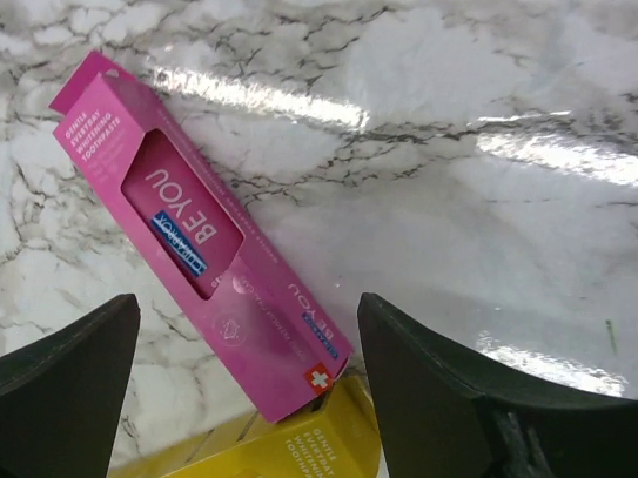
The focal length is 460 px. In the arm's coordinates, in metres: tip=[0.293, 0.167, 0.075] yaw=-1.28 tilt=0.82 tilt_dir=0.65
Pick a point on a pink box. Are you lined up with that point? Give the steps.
Pink box: at (274, 337)
Spot straight below the gripper: (287, 279)
Error right in the picture ≈ -0.001 m
Error up in the picture ≈ -0.021 m
Picture right, in the arm's axes = (cos(yaw), sin(yaw)) = (cos(-1.28), sin(-1.28)) = (0.287, -0.958)
Picture up, in the arm's axes = (-sin(yaw), cos(yaw)) = (0.958, 0.287)
Move = error right * picture right + error up * picture up = -0.001 * (0.287, -0.958) + (-0.021) * (0.958, 0.287) = (-0.020, -0.005) m
Target = tip + move = (0.293, 0.167) + (-0.020, -0.005) = (0.273, 0.162) m
Distance to move = sqrt((-0.020)^2 + (-0.005)^2) = 0.021 m
Lined up (within 0.02 m)? 0.021 >= 0.02, so no
